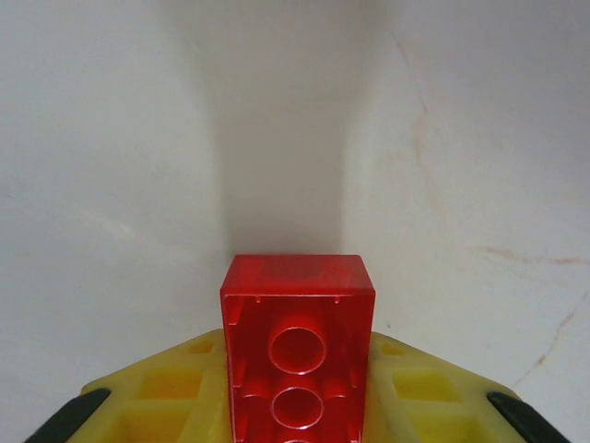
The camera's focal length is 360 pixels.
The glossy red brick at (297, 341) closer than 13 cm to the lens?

Yes.

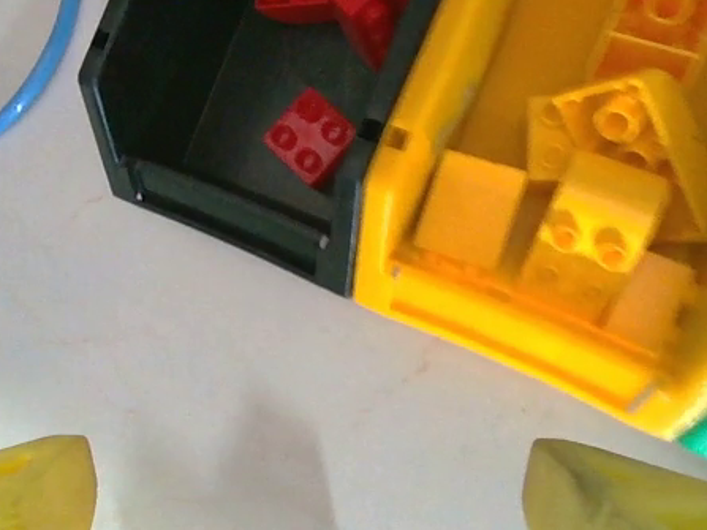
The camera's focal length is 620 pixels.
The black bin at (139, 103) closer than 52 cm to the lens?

Yes.

